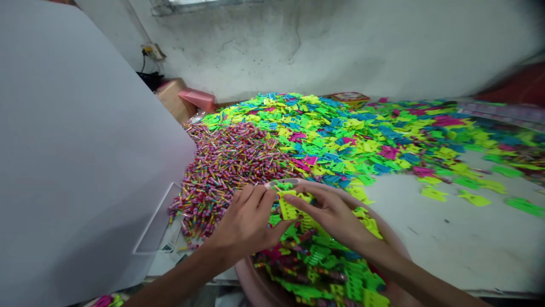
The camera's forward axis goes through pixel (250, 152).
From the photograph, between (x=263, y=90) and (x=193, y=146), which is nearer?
(x=193, y=146)

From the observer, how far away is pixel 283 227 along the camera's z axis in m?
0.20

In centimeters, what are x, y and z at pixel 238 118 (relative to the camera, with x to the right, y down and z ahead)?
(-6.0, -23.0, 69.1)

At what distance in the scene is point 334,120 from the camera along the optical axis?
0.65 meters

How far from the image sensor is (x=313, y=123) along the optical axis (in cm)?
66.8

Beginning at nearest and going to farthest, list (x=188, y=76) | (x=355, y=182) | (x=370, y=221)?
(x=370, y=221), (x=355, y=182), (x=188, y=76)

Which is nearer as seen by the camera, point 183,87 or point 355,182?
point 355,182

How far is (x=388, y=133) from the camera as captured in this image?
622 mm

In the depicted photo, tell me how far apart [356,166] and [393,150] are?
17.9 centimetres

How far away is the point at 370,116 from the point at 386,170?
0.40m

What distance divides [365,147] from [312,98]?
1.325ft

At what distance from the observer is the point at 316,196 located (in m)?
0.21

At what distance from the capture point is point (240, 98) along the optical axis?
3.421ft

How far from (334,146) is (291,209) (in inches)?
21.25

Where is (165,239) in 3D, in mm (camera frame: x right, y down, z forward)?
(-260, 357, 415)

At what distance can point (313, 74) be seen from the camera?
35.67 inches

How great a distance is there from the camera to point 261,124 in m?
0.63

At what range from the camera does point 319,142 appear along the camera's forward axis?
0.64 metres

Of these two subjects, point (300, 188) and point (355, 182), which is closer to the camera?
point (300, 188)

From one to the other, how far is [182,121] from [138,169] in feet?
1.88

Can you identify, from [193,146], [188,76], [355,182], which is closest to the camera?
[355,182]

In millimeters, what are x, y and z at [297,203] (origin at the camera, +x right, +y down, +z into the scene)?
(73, 103, 206)

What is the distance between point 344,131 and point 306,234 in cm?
61.2
